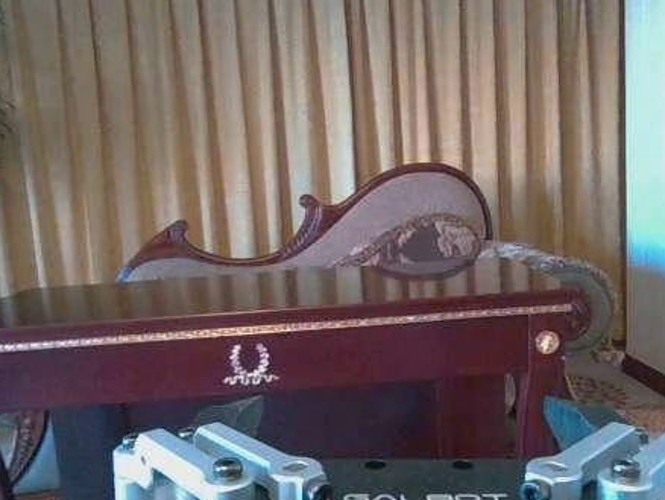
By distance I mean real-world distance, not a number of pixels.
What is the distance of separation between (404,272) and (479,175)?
2055mm

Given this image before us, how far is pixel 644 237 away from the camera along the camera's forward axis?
2.639 metres

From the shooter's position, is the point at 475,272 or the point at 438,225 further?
the point at 438,225

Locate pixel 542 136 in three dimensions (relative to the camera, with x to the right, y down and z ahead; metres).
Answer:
(1.157, -0.627, 3.202)

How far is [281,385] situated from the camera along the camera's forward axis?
3.500 feet

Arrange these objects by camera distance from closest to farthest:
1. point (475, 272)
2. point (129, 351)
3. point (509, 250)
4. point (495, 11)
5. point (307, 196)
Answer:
point (129, 351)
point (475, 272)
point (509, 250)
point (307, 196)
point (495, 11)

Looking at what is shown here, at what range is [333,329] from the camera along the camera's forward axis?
105.3 cm

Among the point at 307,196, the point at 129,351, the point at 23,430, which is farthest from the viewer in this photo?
the point at 307,196

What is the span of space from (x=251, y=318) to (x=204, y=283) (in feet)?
1.166

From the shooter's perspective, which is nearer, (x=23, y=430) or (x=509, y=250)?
(x=23, y=430)

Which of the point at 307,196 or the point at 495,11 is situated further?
the point at 495,11

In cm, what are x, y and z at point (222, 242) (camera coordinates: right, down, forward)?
(-57.8, -3.9, 320.9)

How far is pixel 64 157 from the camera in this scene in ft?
10.318

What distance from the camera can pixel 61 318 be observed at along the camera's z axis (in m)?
1.105

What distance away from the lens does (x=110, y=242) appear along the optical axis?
10.509ft

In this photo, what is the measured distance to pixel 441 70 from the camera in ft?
10.379

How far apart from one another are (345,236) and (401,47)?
117.9cm

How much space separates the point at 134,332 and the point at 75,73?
2479 millimetres

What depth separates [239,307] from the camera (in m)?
1.081

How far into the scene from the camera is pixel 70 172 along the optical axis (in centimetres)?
315.5

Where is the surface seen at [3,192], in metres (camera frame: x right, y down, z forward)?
(-1.674, -0.293, 3.154)

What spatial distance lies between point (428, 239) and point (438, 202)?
268mm

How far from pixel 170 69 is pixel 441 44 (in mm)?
1406
